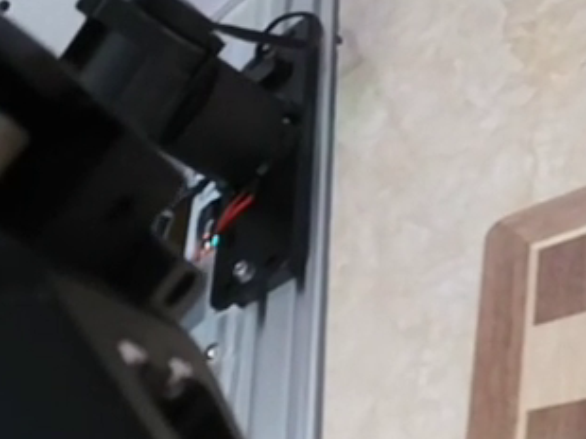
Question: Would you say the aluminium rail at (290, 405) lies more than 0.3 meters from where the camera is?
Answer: Yes

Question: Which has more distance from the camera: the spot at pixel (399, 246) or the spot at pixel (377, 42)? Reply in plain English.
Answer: Comparing how far the spot at pixel (377, 42) and the spot at pixel (399, 246) are from the camera, the farther is the spot at pixel (377, 42).

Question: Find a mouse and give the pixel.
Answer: I can't tell, because I don't see any mouse.

